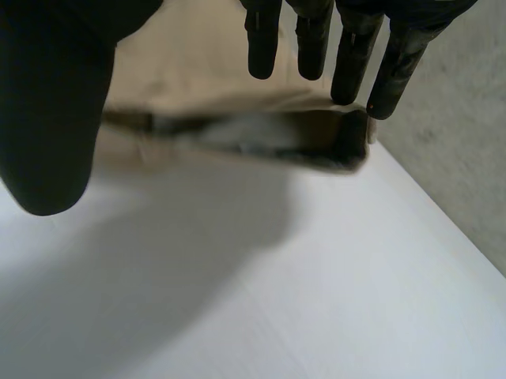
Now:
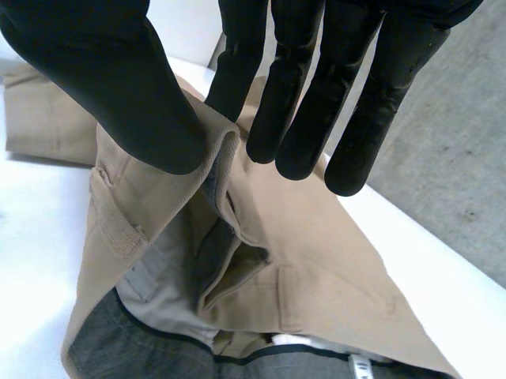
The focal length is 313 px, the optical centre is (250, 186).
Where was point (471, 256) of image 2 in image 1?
[419, 176]
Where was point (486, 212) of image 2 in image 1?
[444, 133]
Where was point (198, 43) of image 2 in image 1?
out of view
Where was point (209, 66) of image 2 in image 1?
out of view
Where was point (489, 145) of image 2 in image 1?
[465, 62]
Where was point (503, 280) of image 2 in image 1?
[442, 202]
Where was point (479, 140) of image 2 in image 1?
[456, 56]
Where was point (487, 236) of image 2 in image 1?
[439, 158]
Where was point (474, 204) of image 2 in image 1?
[435, 124]
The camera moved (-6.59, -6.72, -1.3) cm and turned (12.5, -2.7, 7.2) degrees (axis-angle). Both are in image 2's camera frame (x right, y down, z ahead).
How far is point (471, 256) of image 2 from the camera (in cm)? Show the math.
Same point in image 1: (419, 176)
Lens distortion: small
Corrected for the turn = (419, 176) rotated by (-12.5, 2.7, -7.2) degrees = (442, 222)
Parallax in y = 222 - 256 = -34 px
Pixels from centre = 222 - 186 = 36 px
Depth = (focal length · move down - pixels from centre · move ahead) / parallax = (313 · (-6.72) - 36 · (-1.3)) / (-34) = (-2103.36 - (-46.8)) / (-34) = -2056.56 / (-34) = 60.5 cm
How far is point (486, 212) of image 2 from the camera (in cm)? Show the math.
Same point in image 1: (444, 133)
Lens distortion: small
Corrected for the turn = (444, 133) rotated by (-12.5, 2.7, -7.2) degrees = (456, 176)
Parallax in y = 176 - 212 = -36 px
Pixels from centre = 176 - 186 = -10 px
Depth = (focal length · move down - pixels from centre · move ahead) / parallax = (313 · (-6.72) - (-10) · (-1.3)) / (-36) = (-2103.36 - 13) / (-36) = -2116.36 / (-36) = 58.8 cm
